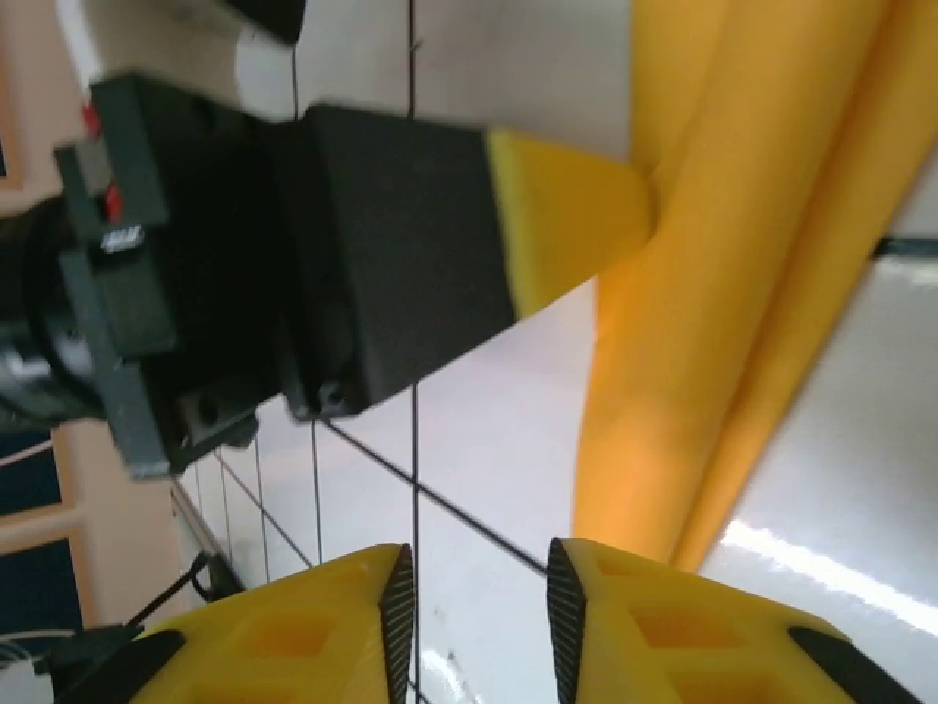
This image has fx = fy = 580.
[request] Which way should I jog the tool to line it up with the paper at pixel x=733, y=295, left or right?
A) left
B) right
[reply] B) right
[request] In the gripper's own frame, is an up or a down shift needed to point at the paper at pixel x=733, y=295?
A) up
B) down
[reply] A) up
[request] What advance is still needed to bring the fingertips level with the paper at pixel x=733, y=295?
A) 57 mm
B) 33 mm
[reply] B) 33 mm
